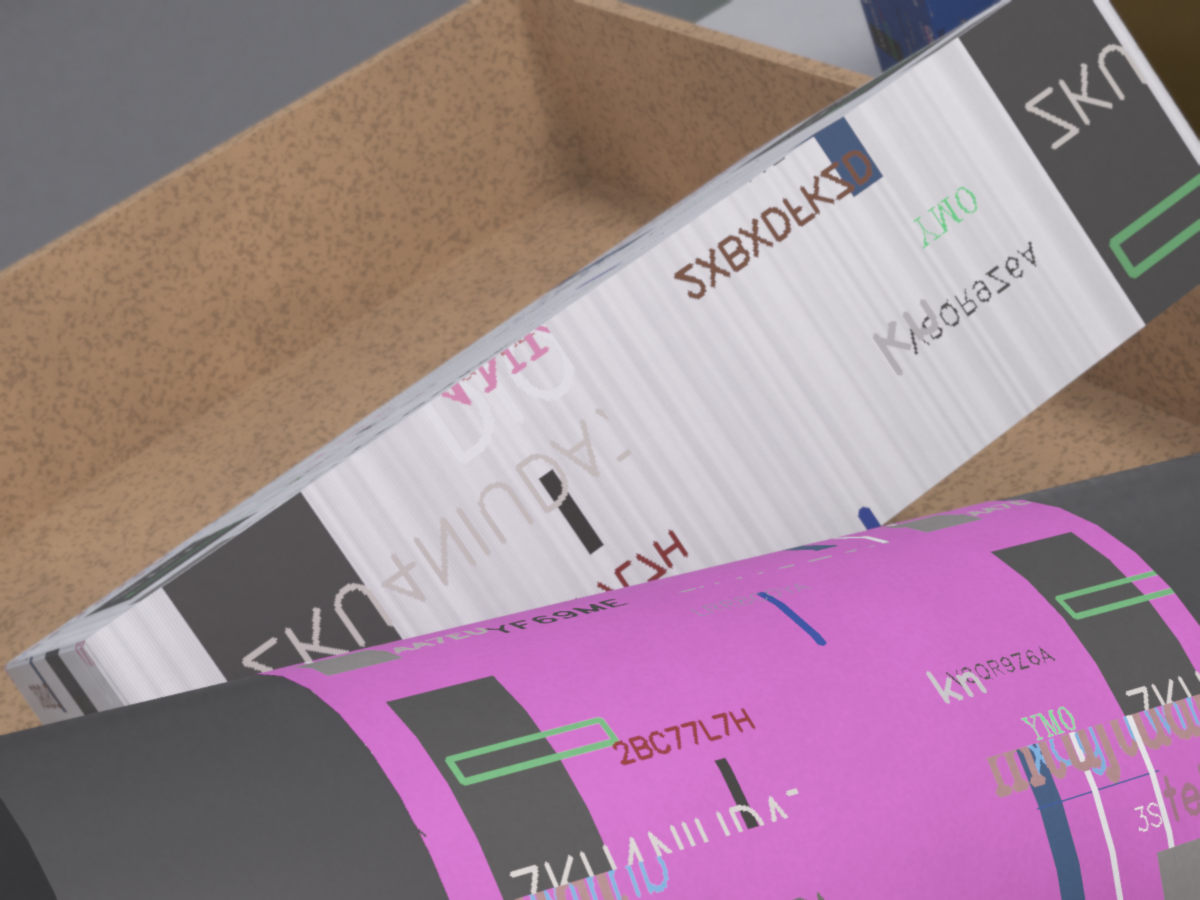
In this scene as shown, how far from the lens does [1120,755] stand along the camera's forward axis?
32.2 centimetres

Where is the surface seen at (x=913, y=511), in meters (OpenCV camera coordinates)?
(0.077, 0.015, 0.634)

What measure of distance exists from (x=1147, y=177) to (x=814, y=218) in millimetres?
64

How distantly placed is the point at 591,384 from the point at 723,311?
0.026 metres

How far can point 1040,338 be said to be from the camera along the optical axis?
0.446 meters

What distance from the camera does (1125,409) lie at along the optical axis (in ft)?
2.097

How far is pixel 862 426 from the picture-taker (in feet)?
1.427

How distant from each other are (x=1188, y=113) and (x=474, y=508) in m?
0.267

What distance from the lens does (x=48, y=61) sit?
3.707 meters

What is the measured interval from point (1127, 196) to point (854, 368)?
2.43 inches

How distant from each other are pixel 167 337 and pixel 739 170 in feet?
0.996

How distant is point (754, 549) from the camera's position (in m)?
0.427

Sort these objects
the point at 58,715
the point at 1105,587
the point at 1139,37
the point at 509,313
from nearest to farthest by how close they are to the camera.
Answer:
the point at 1105,587, the point at 58,715, the point at 1139,37, the point at 509,313

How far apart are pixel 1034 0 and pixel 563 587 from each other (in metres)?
0.135

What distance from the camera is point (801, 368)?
1.420 feet

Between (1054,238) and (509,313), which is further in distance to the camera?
(509,313)

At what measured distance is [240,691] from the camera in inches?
11.89

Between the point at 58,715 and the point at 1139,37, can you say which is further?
the point at 1139,37

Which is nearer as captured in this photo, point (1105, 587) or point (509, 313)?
point (1105, 587)

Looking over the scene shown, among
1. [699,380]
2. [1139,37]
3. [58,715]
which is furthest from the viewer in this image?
[1139,37]

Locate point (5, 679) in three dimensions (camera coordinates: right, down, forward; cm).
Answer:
(-16.4, 6.3, 71.2)

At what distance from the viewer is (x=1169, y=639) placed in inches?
13.18

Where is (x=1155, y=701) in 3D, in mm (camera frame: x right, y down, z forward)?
(71, 32, 328)
